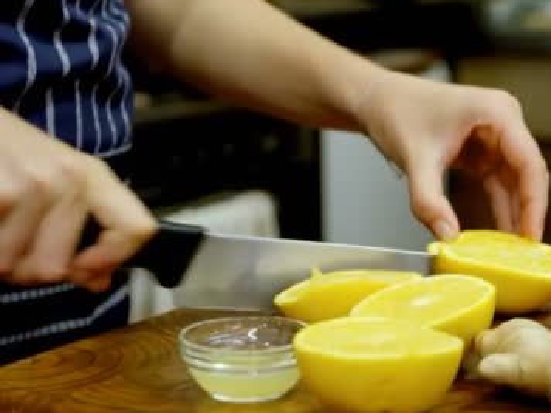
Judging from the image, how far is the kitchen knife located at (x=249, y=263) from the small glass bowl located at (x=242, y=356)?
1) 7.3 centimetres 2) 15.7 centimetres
2

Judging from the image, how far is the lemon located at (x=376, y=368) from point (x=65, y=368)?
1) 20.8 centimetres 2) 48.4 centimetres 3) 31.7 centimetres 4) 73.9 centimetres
1

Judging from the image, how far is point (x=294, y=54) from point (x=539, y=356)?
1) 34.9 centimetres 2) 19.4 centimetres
1

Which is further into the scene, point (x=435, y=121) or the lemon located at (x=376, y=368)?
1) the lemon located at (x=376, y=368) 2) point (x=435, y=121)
2

